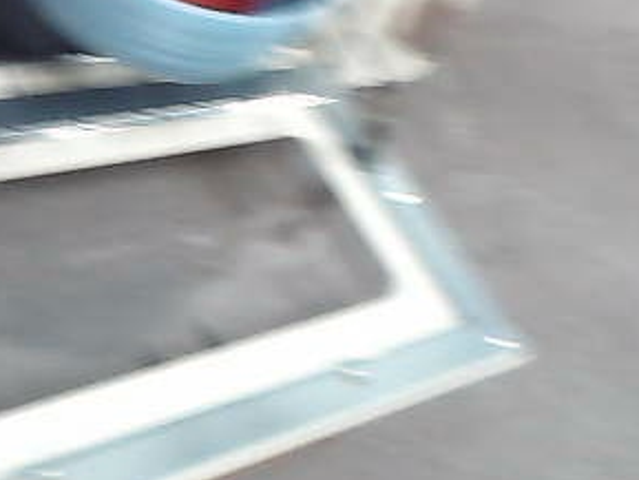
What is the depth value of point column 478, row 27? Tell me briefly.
Roughly 638 mm.

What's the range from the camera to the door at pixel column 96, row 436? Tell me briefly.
Looks like 317 mm.

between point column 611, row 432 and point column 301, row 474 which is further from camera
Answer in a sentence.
I think point column 611, row 432.

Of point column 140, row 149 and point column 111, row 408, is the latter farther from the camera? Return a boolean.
False

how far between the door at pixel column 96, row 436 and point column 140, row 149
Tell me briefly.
Around 147 mm.

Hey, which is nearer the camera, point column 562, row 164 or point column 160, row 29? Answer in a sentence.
The nearer one is point column 160, row 29.

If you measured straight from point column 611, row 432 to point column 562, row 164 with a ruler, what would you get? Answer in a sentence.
My estimate is 176 mm.

